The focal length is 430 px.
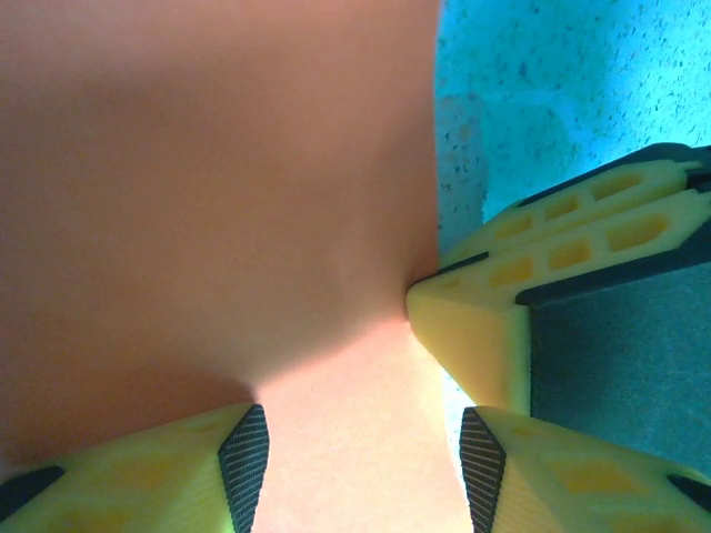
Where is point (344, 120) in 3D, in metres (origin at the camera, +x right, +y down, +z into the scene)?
(-0.002, -0.029, 0.085)

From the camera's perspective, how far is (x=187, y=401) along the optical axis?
0.082m

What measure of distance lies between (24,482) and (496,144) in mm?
120

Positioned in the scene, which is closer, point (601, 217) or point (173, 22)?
point (173, 22)

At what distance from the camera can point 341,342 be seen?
102 millimetres

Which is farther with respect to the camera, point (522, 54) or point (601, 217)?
point (522, 54)

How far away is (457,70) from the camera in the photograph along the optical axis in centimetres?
10.0

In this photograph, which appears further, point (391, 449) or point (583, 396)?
point (391, 449)

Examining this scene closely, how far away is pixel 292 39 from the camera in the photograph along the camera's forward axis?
0.240 feet

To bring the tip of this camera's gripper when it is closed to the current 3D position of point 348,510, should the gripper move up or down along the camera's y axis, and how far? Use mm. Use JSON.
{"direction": "down", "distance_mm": 36}

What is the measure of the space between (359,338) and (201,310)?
0.041 m

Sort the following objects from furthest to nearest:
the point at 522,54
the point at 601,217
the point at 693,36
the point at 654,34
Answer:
the point at 693,36 > the point at 654,34 > the point at 522,54 > the point at 601,217

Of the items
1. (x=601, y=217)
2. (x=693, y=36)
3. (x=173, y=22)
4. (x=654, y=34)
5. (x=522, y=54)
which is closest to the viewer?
(x=173, y=22)

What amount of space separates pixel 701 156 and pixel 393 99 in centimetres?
6.6

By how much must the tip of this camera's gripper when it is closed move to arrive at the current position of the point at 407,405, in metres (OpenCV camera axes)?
(0.014, 0.007, 0.033)

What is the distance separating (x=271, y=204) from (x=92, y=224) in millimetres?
29

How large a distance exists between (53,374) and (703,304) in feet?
0.324

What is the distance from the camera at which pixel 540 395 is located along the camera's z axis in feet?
0.264

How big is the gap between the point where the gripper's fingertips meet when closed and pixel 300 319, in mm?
26

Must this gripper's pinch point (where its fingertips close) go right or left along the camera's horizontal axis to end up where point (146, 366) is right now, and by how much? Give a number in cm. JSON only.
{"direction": "left", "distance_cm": 3.8}

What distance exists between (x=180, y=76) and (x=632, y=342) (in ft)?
0.269

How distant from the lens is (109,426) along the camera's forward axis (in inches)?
2.90

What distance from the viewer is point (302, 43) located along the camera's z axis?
7.5cm

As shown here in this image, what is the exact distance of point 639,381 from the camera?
0.238 feet

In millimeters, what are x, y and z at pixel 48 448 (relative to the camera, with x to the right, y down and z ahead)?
(-49, 29, 69)

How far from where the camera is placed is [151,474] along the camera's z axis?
0.062m

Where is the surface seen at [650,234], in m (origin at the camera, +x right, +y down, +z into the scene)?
(0.054, -0.006, 0.079)
